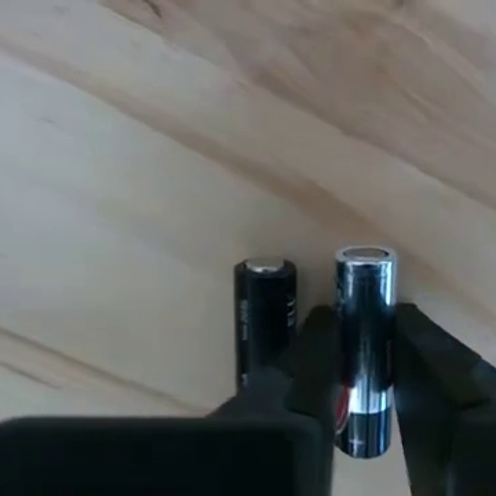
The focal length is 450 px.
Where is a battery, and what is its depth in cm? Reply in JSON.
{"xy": [365, 262], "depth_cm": 9.0}
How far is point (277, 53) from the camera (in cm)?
8.5
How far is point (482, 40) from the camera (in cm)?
8.6
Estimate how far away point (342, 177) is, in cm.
9.2
